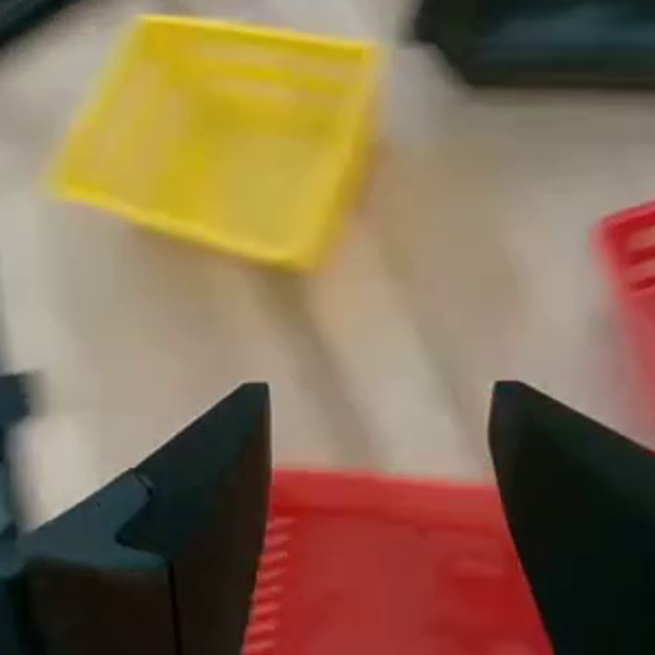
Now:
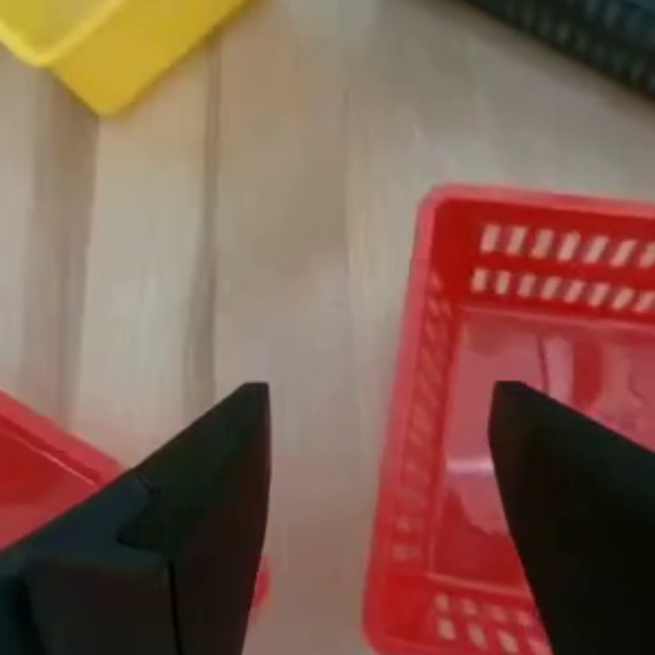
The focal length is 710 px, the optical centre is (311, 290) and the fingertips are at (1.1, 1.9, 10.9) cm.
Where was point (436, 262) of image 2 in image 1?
[618, 270]
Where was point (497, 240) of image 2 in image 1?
[648, 239]
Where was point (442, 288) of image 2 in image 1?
[626, 286]
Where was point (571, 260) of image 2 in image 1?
out of view
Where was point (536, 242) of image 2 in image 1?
out of view
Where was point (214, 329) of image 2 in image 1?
[466, 392]
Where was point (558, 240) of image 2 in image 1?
out of view
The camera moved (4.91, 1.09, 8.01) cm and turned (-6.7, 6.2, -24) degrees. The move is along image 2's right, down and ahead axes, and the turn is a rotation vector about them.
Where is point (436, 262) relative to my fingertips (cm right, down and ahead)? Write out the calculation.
Same point in image 1: (618, 270)
Lens distortion: small
With the camera's turn undone = (618, 270) rotated by (6.7, -6.2, 24) degrees = (532, 298)
Parallax in x = 532 - 436 = 96 px
Pixels from centre = 532 - 311 = 221 px
Depth = (focal length * move right - pixels from centre * move ahead) / parallax = (710 * 4.91 - 221 * 8.01) / 96 = (3486.1 - 1770.21) / 96 = 1715.89 / 96 = 17.9 cm
Right of the camera = (x - centre x) * depth / focal length = (436 - 311) * 17.9 / 710 = 3.2 cm
Down from the camera = (y - centre y) * depth / focal length = (262 - 290) * 17.9 / 710 = -0.7 cm
From the fingertips = (right, down, depth) - fingertips = (3.2, -0.7, 17.9) - (1.1, 1.9, 10.9) = (2.1, -2.6, 7.0) cm
Between the fingers? no
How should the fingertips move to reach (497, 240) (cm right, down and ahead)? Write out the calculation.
Same point in image 1: (648, 239)
Lens distortion: small
With the camera's turn undone = (648, 239) rotated by (6.7, -6.2, 24) degrees = (570, 282)
Parallax in x = 570 - 497 = 73 px
Pixels from centre = 570 - 311 = 259 px
Depth = (focal length * move right - pixels from centre * move ahead) / parallax = (710 * 4.91 - 259 * 8.01) / 73 = (3486.1 - 2074.59) / 73 = 1411.51 / 73 = 19.3 cm
Right of the camera = (x - centre x) * depth / focal length = (497 - 311) * 19.3 / 710 = 5.1 cm
Down from the camera = (y - centre y) * depth / focal length = (240 - 290) * 19.3 / 710 = -1.4 cm
From the fingertips = (right, down, depth) - fingertips = (5.1, -1.4, 19.3) - (1.1, 1.9, 10.9) = (4.0, -3.3, 8.4) cm
Between the fingers? no
